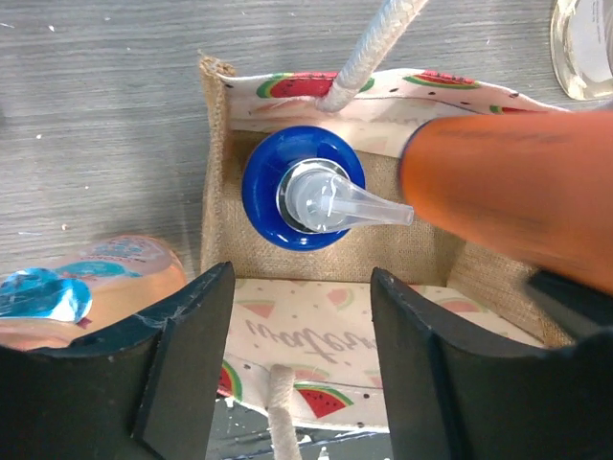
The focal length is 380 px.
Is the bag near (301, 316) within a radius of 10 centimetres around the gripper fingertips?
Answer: no
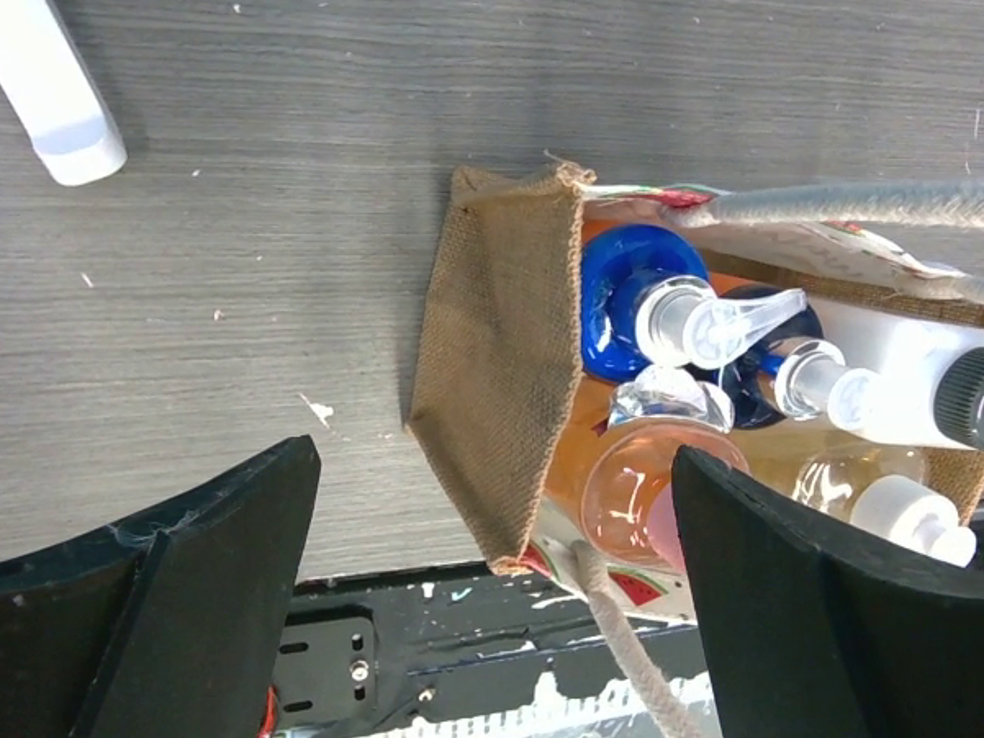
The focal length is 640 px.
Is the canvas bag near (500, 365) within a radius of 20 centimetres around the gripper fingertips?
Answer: yes
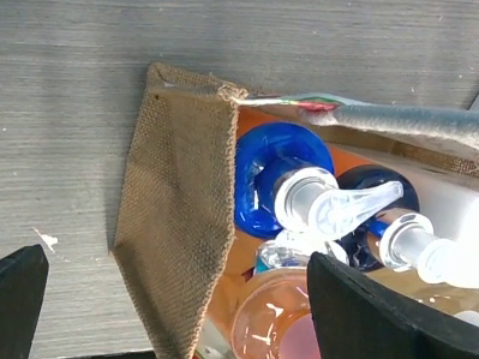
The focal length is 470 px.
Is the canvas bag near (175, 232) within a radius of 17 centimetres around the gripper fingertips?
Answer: yes
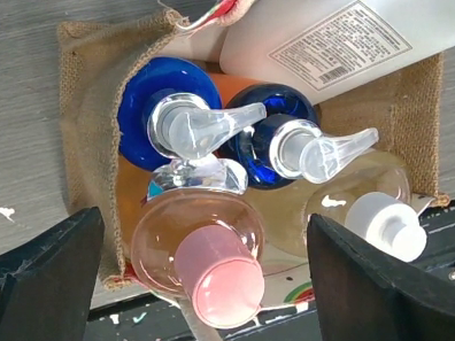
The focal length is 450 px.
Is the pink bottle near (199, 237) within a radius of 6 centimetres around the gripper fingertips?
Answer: yes
